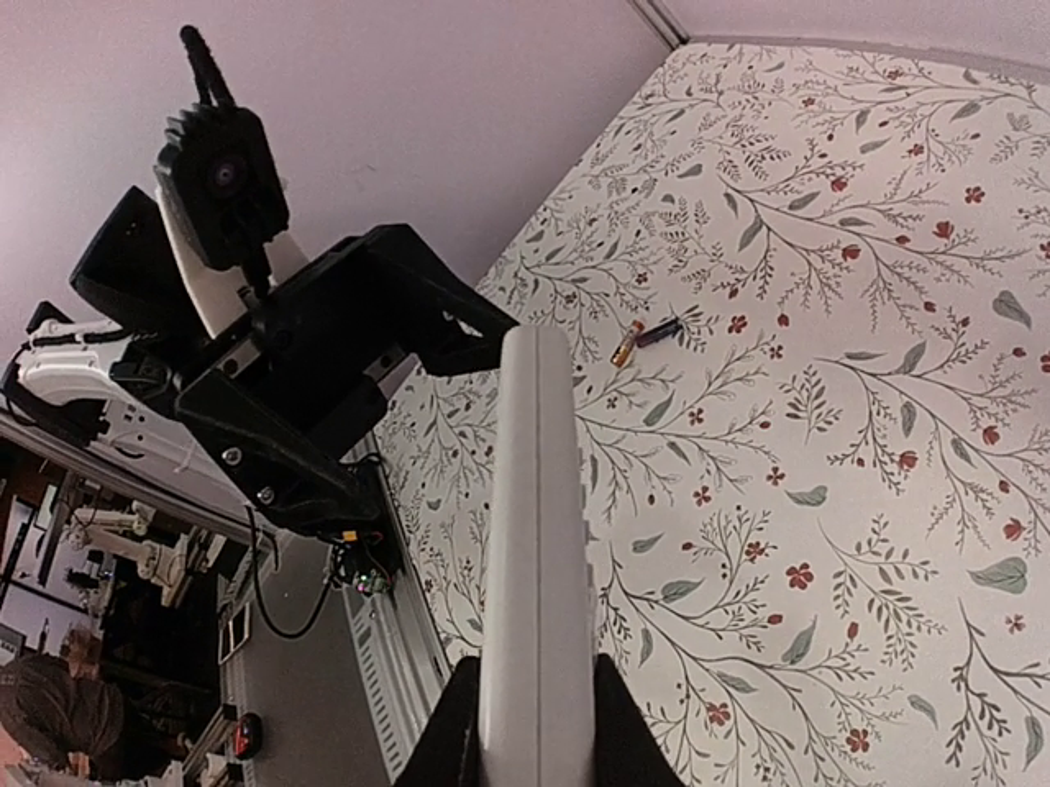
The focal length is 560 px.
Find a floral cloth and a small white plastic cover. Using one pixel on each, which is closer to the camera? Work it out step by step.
Floral cloth: at (814, 471), depth ~ 31.5 cm
Small white plastic cover: at (537, 651), depth ~ 7.3 cm
Depths: 7.3 < 31.5
Closer: small white plastic cover
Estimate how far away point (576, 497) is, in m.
0.097
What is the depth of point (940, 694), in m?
0.201
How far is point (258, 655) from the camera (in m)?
0.750
